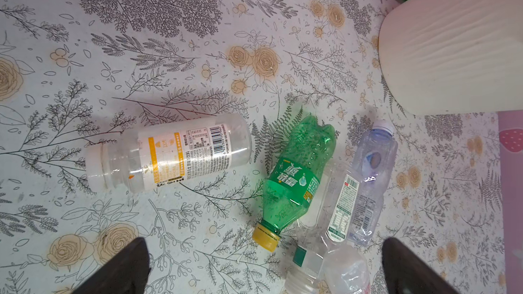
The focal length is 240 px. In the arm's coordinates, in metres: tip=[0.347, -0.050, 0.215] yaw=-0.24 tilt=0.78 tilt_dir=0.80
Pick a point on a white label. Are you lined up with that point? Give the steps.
White label: pixel (179, 155)
Spot straight below the gripper: (185, 194)
Error right in the picture: about -0.016 m
Error up in the picture: about 0.039 m
Picture right, in the arm's axes = (cos(yaw), sin(yaw)) = (cos(-0.24), sin(-0.24)) = (0.971, -0.238)
Picture up, in the arm's axes = (-sin(yaw), cos(yaw)) = (0.238, 0.971)
Move = error right * picture right + error up * picture up = -0.016 * (0.971, -0.238) + 0.039 * (0.238, 0.971) = (-0.006, 0.042) m
New position = tip + move = (0.347, -0.050) + (-0.006, 0.042) = (0.341, -0.008) m
Length of the move = sqrt((-0.006)^2 + 0.042^2) = 0.042 m
Lined up (within 0.02 m)? 0.042 >= 0.02, so no
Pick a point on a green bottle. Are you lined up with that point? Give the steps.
Green bottle: pixel (290, 188)
Spot straight below the gripper: (185, 194)
Error right in the picture: about 0.108 m
Error up in the picture: about 0.005 m
Picture right, in the arm's axes = (cos(yaw), sin(yaw)) = (cos(-0.24), sin(-0.24)) = (0.971, -0.238)
Picture up, in the arm's axes = (-sin(yaw), cos(yaw)) = (0.238, 0.971)
Move = error right * picture right + error up * picture up = 0.108 * (0.971, -0.238) + 0.005 * (0.238, 0.971) = (0.106, -0.021) m
New position = tip + move = (0.347, -0.050) + (0.106, -0.021) = (0.453, -0.071) m
Length of the move = sqrt(0.106^2 + (-0.021)^2) = 0.108 m
Lined up (within 0.02 m)? 0.108 >= 0.02, so no
